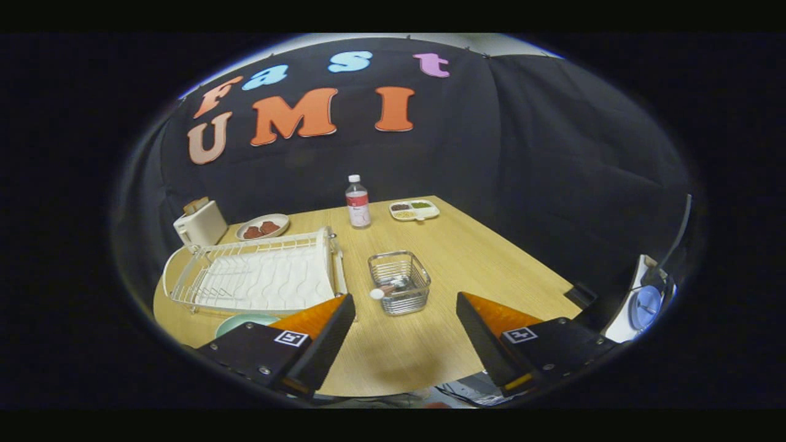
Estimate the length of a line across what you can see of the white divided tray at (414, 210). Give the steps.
Real size ≈ 15.6 cm
Edges: (390, 211), (438, 209)
Apparent size = sqrt((438 - 390)^2 + (211 - 209)^2) = 48 px
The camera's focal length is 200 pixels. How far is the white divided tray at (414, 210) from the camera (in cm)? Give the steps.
Depth = focal length * real size / apparent size = 200 * 15.6 / 48 = 65.0 cm
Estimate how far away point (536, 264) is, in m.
0.358
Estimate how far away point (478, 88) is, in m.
0.591
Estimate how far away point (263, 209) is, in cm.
68.7
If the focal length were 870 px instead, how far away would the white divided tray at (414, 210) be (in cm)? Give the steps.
Depth = focal length * real size / apparent size = 870 * 15.6 / 48 = 282.8 cm
